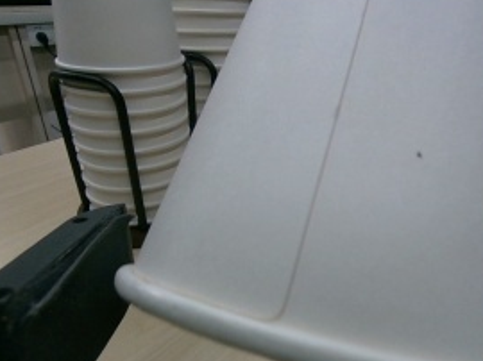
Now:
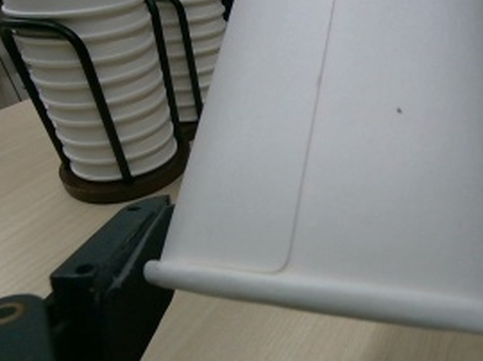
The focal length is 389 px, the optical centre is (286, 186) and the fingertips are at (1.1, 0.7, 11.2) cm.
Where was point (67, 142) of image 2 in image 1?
[90, 184]
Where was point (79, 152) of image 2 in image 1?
[100, 196]
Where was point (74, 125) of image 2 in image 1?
[100, 170]
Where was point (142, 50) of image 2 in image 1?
[174, 107]
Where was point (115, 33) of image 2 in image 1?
[152, 90]
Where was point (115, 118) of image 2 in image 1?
[140, 167]
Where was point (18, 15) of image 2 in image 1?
[69, 68]
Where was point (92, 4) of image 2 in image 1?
[136, 64]
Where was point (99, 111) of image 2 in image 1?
[126, 159]
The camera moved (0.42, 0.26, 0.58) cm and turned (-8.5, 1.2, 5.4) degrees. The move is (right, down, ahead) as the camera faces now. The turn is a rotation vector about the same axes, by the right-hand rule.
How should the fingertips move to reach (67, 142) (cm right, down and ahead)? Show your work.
Same point in image 1: (90, 184)
Lens distortion: small, but the parallax is too slight for a reliable depth
Depth by eye ~ 26.1 cm
Right of the camera = (x - centre x) * depth / focal length = (67 - 286) * 26.1 / 389 = -14.7 cm
Down from the camera = (y - centre y) * depth / focal length = (142 - 186) * 26.1 / 389 = -3.0 cm
Offset = (right, down, depth) - fingertips = (-14.7, -3.0, 26.1) - (1.1, 0.7, 11.2) = (-15.8, -3.7, 14.9) cm
If I closed now, would that point be between the fingertips? no
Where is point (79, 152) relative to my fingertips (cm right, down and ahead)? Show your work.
Same point in image 1: (100, 196)
Lens distortion: small
Corrected for the turn = (100, 196) rotated by (8.5, -1.2, -5.4) degrees = (88, 156)
Shift in x = 88 - 79 = 9 px, too small to triangulate
Depth by eye ~ 26.3 cm
Right of the camera = (x - centre x) * depth / focal length = (79 - 286) * 26.3 / 389 = -14.0 cm
Down from the camera = (y - centre y) * depth / focal length = (152 - 186) * 26.3 / 389 = -2.3 cm
Offset = (right, down, depth) - fingertips = (-14.0, -2.3, 26.3) - (1.1, 0.7, 11.2) = (-15.1, -3.0, 15.1) cm
If I closed now, would that point be between the fingertips? no
